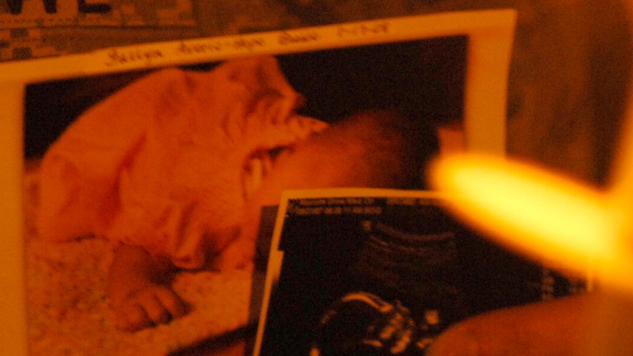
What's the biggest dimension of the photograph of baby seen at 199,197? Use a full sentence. A ruler laid along the photograph of baby seen at 199,197 would read about 121 millimeters.
